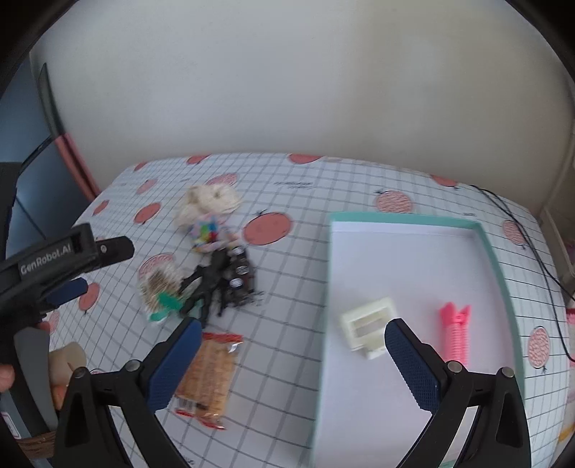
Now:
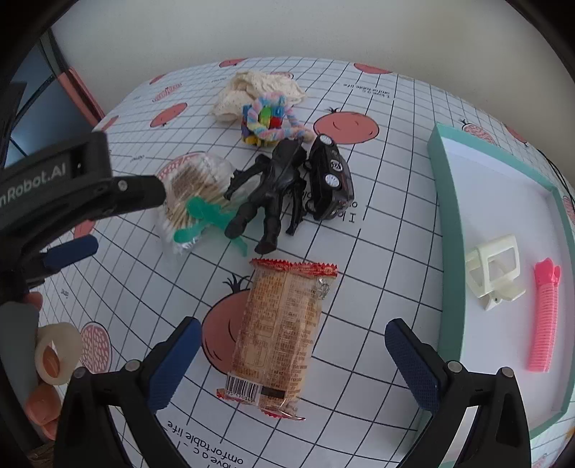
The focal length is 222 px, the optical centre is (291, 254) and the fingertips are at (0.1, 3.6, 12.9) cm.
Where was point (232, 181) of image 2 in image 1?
[182, 284]
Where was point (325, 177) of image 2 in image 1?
[232, 280]
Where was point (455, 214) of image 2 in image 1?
[326, 291]
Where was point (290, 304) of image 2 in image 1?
[211, 357]
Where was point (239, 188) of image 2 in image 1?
[187, 287]
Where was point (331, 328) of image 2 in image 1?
[242, 373]
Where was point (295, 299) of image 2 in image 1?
[214, 355]
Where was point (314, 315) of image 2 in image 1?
[226, 365]
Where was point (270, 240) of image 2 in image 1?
[202, 320]
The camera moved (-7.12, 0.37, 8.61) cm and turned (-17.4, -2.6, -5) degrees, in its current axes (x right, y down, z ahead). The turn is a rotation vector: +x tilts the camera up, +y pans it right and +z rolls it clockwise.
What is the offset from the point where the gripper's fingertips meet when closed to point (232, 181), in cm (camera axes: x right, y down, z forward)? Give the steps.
In image 1: (182, 284)
Lens distortion: too large to triangulate
Estimated depth ≈ 13.8 cm
Right of the camera ≈ -3.9 cm
Down from the camera ≈ -4.8 cm
Offset = (right, down, depth) - fingertips = (-3.9, -4.8, 13.8) - (0.1, 3.6, 12.9) = (-4.0, -8.4, 0.9) cm
Between the fingers? no
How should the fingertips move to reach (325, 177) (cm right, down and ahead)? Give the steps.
In image 1: (232, 280)
Lens distortion: small
With the camera's turn undone = (232, 280) rotated by (17.4, 2.6, 5) degrees = (243, 207)
Shift in x = 243 - 325 = -82 px
Pixels from centre = 243 - 291 = -48 px
Depth = (focal length × move right - pixels from centre × move ahead) / shift = (222 × (-7.12) - (-48) × 8.61) / (-82) = (-1580.64 - (-413.28)) / (-82) = -1167.36 / (-82) = 14.2 cm
Right of the camera ≈ 2.3 cm
Down from the camera ≈ -5.2 cm
Offset = (right, down, depth) - fingertips = (2.3, -5.2, 14.2) - (0.1, 3.6, 12.9) = (2.2, -8.8, 1.3) cm
Between the fingers? no
